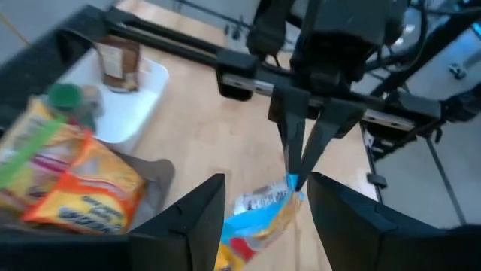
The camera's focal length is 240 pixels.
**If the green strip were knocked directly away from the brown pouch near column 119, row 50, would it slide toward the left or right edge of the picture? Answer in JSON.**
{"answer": "left"}

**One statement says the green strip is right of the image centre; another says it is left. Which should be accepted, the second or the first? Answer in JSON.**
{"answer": "the second"}

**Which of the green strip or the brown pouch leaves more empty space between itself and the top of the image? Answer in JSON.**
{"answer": "the green strip"}

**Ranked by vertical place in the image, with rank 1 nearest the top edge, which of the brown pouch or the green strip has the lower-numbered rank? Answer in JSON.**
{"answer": "the brown pouch"}

